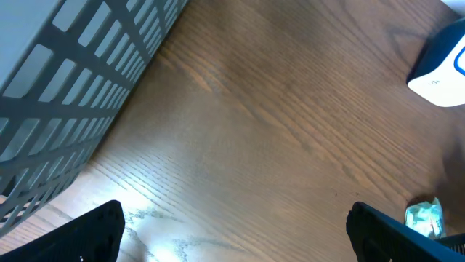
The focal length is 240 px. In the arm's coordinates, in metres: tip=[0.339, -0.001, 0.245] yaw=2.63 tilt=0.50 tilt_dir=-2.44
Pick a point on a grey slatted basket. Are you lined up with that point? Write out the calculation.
Grey slatted basket: pixel (67, 87)
Going straight down, the gripper lands at: (200, 155)
Error right in the image ≈ -0.092 m
Error up in the image ≈ 0.060 m
Image right, in the arm's axes = (cos(yaw), sin(yaw)) = (cos(2.63), sin(2.63)) = (-0.872, 0.490)
Image up, in the arm's axes = (-sin(yaw), cos(yaw)) = (-0.490, -0.872)
Move = error right × image right + error up × image up = -0.092 × (-0.872, 0.490) + 0.060 × (-0.490, -0.872) = (0.051, -0.097) m
Goal = tip + move = (0.339, -0.001) + (0.051, -0.097) = (0.390, -0.098) m
Distance to move = √(0.051² + (-0.097)²) = 0.110 m
Lined up (within 0.02 m)? 0.110 ≥ 0.02, so no
